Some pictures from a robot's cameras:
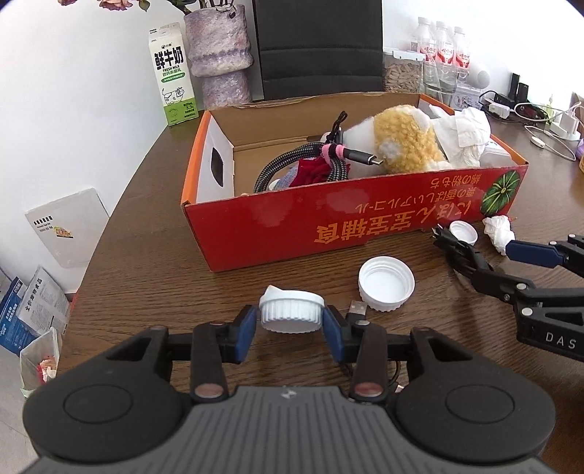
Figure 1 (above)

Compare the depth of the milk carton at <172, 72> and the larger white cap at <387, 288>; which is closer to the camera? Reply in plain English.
The larger white cap is in front.
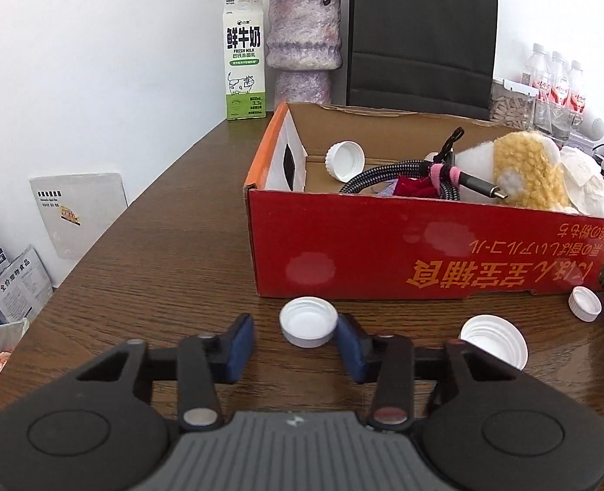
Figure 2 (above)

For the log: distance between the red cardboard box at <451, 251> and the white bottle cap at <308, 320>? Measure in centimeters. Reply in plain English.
The distance is about 8.6 cm.
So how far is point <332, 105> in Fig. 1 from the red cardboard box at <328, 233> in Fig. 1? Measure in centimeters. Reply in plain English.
Approximately 24.0 cm.
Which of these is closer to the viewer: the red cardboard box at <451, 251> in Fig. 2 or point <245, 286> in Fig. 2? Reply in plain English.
The red cardboard box at <451, 251> in Fig. 2, it seems.
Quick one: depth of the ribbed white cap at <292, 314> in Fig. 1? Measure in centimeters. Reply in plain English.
The ribbed white cap at <292, 314> in Fig. 1 sits about 14.0 cm away.
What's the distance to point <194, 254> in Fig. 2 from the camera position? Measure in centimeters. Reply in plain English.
Looks like 23.0 cm.
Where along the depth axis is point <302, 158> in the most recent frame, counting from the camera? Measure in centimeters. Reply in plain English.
Approximately 33.6 cm.
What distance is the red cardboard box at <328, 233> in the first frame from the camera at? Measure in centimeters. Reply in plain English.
The camera is 20.9 cm from the red cardboard box at <328, 233> in the first frame.
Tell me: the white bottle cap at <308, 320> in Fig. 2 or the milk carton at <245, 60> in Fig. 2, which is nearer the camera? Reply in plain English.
Going with the white bottle cap.
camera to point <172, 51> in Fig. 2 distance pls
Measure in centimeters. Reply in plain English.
Close to 57.6 cm.
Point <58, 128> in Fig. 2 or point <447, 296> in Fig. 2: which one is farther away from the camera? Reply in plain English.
Point <58, 128> in Fig. 2 lies farther out.
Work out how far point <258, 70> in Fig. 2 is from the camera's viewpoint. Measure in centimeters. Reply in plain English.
51.9 cm from the camera.
